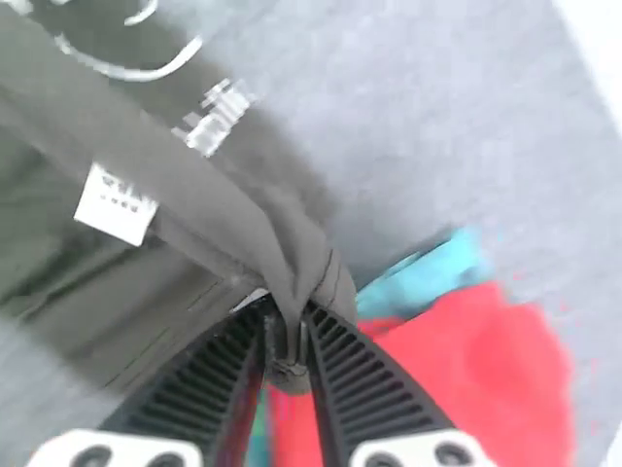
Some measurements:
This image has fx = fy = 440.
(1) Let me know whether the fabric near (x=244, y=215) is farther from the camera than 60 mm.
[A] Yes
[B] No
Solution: [A]
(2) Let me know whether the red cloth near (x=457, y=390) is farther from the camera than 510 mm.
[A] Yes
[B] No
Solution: [B]
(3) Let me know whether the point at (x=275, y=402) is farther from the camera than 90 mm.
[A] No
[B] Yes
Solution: [B]
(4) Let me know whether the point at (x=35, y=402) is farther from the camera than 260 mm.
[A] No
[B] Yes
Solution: [A]
